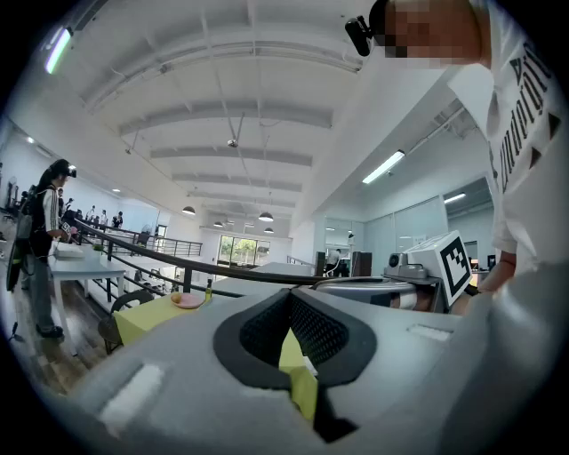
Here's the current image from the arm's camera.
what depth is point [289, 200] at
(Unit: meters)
It's 5.993 meters away.
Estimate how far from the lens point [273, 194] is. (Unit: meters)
That's 5.550 meters.
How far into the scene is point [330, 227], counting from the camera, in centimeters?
I'd estimate 402.6 centimeters.
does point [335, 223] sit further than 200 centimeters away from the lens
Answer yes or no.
Yes.
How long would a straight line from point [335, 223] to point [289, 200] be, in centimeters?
I get 262.2 centimeters.
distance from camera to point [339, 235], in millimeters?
It's 4009 millimeters away.
